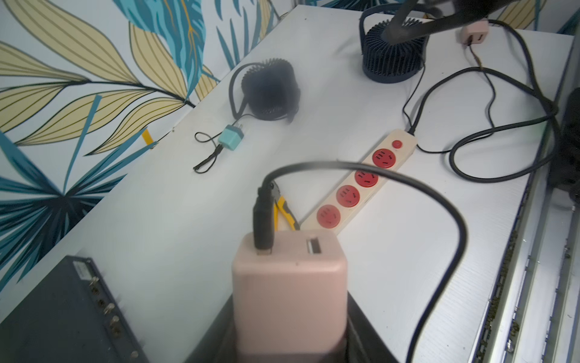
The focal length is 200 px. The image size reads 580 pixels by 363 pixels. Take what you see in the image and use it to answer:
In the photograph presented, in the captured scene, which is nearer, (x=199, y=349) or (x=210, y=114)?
(x=199, y=349)

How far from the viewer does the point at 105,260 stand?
409 millimetres

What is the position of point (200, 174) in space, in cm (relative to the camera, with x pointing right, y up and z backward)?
(-20.2, 1.3, -46.0)

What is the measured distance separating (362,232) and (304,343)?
0.285m

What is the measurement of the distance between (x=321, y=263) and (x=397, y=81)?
1.660 ft

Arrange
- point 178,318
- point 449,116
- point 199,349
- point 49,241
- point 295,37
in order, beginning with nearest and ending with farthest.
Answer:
point 199,349, point 178,318, point 449,116, point 49,241, point 295,37

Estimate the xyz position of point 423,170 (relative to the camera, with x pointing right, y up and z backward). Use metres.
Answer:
(0.232, 0.016, -0.352)

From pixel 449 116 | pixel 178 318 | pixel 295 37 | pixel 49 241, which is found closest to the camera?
pixel 178 318

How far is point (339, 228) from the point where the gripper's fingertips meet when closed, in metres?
0.234

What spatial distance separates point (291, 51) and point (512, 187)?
1.897 feet

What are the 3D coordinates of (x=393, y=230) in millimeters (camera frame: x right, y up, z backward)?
(163, -74, -318)

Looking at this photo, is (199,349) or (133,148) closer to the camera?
(199,349)

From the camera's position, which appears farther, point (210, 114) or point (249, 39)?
point (249, 39)

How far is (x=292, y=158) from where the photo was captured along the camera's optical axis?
1.389 ft

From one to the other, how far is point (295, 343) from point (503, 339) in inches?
12.83

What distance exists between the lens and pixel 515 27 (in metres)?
0.483

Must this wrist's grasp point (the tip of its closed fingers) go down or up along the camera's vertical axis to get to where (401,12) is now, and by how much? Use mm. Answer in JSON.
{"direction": "up", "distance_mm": 196}

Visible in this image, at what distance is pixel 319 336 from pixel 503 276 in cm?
34.1

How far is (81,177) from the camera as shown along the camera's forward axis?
18.11 inches

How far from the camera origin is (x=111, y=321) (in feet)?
1.058

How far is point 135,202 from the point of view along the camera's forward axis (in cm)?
46.3

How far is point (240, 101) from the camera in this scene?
0.548 meters

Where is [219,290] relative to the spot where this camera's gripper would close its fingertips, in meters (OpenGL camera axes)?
(-0.115, -0.119, -0.239)

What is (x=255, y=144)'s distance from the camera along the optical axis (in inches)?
18.27

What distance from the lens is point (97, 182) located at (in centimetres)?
48.6

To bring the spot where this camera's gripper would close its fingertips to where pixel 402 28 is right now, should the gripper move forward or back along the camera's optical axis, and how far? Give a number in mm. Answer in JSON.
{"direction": "forward", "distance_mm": 98}

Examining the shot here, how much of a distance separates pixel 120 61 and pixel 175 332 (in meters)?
0.515
